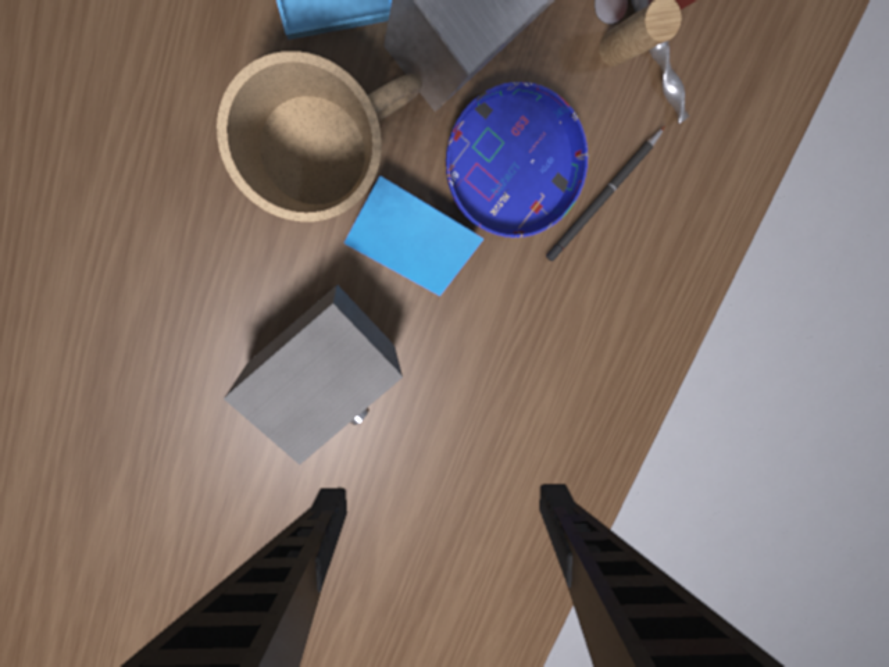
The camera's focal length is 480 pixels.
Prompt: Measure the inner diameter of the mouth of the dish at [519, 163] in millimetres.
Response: 96

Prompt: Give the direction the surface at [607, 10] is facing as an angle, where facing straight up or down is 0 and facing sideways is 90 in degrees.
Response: 0

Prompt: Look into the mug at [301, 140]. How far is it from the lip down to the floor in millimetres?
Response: 70

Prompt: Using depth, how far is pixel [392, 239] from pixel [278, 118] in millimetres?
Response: 104

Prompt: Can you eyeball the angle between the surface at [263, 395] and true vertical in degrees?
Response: 90

